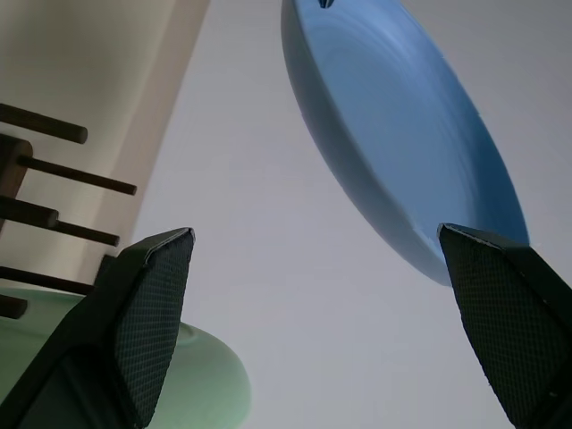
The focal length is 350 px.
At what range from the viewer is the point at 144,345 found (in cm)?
6.8

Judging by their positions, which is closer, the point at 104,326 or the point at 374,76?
the point at 104,326

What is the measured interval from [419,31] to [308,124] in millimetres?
181

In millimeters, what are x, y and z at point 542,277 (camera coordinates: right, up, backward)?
(50, -13, -67)

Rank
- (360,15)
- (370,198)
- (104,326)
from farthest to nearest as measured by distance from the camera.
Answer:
(360,15), (370,198), (104,326)

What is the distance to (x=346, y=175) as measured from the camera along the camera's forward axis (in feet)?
0.367

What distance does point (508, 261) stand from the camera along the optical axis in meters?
0.071

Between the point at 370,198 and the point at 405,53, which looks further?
the point at 405,53

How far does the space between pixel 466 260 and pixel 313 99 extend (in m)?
0.068

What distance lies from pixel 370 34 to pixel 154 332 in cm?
21.8

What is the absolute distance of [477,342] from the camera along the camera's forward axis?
81 millimetres

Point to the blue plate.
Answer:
(402,152)

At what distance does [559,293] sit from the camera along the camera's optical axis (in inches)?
2.49

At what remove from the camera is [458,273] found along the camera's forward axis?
91 millimetres

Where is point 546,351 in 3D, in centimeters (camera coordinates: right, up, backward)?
(4.7, -2.5, -6.1)

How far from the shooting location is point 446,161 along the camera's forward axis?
22.7 cm

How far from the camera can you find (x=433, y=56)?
9.91 inches

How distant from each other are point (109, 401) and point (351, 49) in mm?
205
